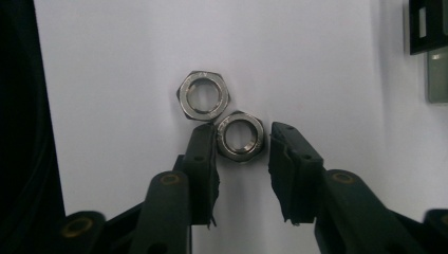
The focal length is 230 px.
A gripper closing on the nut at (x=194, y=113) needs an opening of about 0.021 metres.
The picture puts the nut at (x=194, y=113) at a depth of 0.097 metres.
